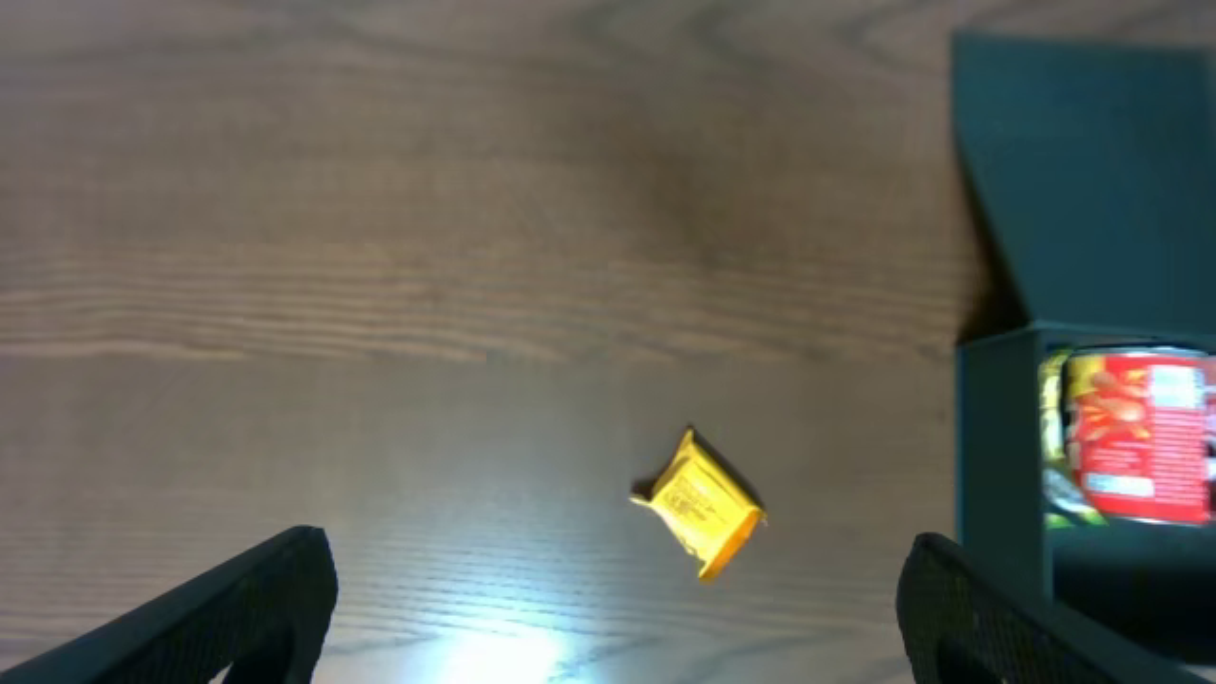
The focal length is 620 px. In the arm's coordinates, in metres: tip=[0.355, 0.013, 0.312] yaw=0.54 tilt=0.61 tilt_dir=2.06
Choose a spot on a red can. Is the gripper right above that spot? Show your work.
Red can: pixel (1137, 407)
Going straight down, the gripper lands at: (594, 468)
Error right in the picture ≈ 0.319 m
Error up in the picture ≈ 0.040 m
Picture right, in the arm's axes = (cos(yaw), sin(yaw)) = (cos(0.54), sin(0.54)) = (0.858, 0.514)
Picture up, in the arm's axes = (-sin(yaw), cos(yaw)) = (-0.514, 0.858)
Move = error right * picture right + error up * picture up = 0.319 * (0.858, 0.514) + 0.040 * (-0.514, 0.858) = (0.253, 0.198) m
New position = tip + move = (0.355, 0.013) + (0.253, 0.198) = (0.608, 0.211) m
Distance to move = sqrt(0.253^2 + 0.198^2) = 0.321 m
Lined up (within 0.02 m)? 0.321 >= 0.02, so no
